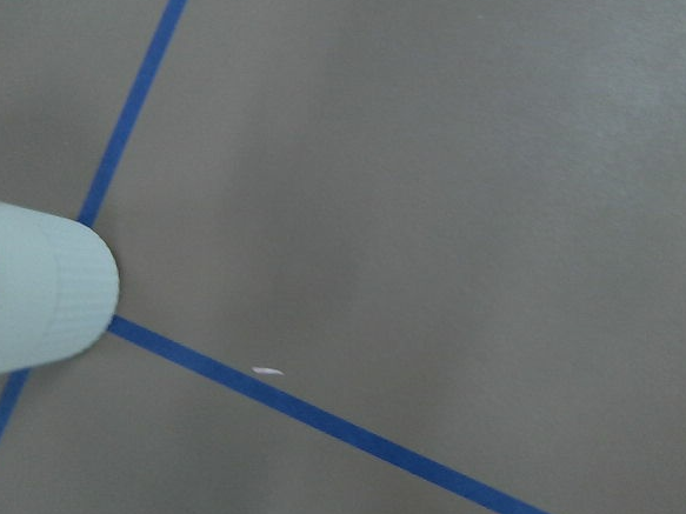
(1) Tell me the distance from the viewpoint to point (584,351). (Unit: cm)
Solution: 25.8
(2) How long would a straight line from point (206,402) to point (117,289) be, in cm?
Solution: 7.5
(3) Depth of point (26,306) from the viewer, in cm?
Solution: 21.6
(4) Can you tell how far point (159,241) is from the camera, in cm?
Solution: 28.6
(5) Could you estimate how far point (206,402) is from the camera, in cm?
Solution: 27.7
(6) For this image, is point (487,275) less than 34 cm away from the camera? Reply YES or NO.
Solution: YES
